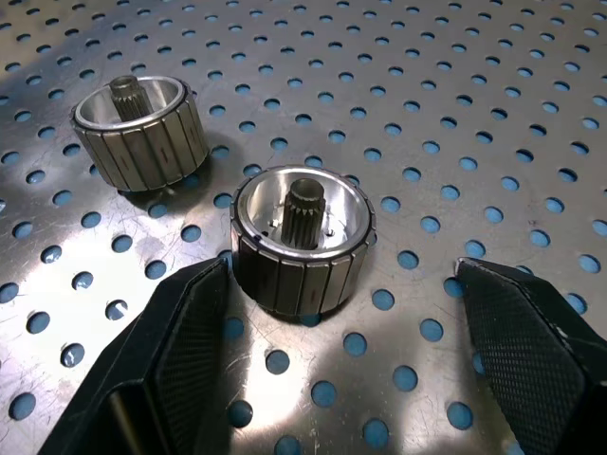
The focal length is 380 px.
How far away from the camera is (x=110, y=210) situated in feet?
0.388

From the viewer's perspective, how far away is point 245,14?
177 mm

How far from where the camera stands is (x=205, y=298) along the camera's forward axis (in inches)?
3.27

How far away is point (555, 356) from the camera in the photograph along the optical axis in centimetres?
6.4

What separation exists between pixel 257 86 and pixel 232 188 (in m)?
0.051

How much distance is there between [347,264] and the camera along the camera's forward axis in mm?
87

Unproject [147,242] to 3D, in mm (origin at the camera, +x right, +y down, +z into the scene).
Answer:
(-46, 4, 113)

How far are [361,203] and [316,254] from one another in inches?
0.82

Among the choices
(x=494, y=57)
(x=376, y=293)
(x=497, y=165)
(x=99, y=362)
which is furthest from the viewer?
(x=494, y=57)

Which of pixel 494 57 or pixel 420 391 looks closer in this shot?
pixel 420 391

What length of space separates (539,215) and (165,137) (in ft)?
0.386

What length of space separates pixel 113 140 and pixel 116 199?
1.02 inches

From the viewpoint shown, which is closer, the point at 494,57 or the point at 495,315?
the point at 495,315

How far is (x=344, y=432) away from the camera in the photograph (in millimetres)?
87

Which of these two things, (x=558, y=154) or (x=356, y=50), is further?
(x=356, y=50)

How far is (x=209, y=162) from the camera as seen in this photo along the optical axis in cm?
13.0

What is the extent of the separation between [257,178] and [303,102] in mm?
61

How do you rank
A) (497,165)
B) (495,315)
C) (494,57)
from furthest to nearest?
(494,57) > (497,165) > (495,315)

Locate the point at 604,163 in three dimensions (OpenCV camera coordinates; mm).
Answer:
(107, -23, 129)

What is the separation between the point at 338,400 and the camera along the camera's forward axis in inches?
3.55

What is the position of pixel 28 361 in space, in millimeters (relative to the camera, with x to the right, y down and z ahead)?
(-68, 34, 94)

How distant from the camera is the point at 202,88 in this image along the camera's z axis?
15.0 cm

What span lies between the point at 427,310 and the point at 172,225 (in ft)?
0.260
